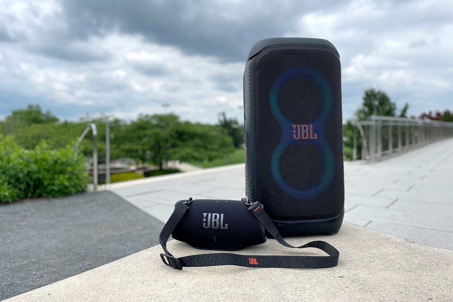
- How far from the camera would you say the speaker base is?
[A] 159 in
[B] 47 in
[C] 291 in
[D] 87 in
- [B] 47 in
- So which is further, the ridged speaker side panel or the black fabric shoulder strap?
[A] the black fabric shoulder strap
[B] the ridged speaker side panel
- [B] the ridged speaker side panel
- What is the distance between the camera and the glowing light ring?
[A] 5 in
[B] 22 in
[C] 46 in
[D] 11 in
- [C] 46 in
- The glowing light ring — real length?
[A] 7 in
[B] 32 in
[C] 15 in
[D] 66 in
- [C] 15 in
